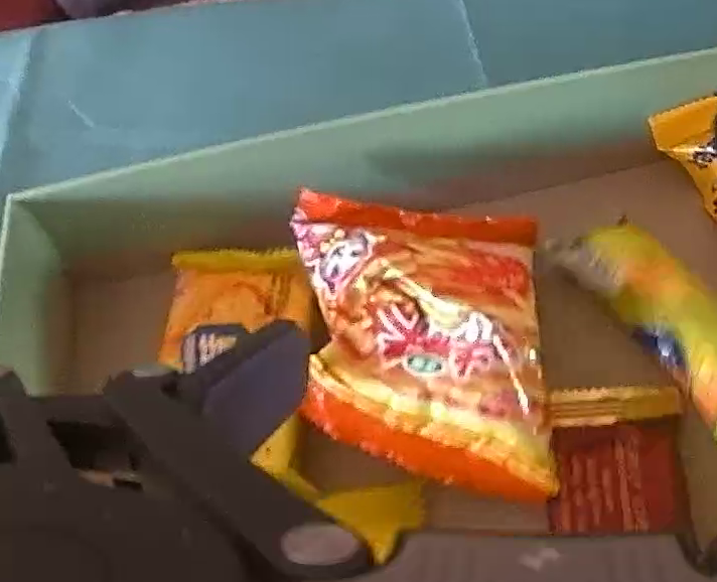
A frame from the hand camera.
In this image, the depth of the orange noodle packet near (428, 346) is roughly 21cm.
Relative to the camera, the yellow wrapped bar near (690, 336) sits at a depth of 22cm.
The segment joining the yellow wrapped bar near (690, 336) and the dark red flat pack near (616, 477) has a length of 5cm.
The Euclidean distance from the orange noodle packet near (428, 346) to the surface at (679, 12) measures 23cm.
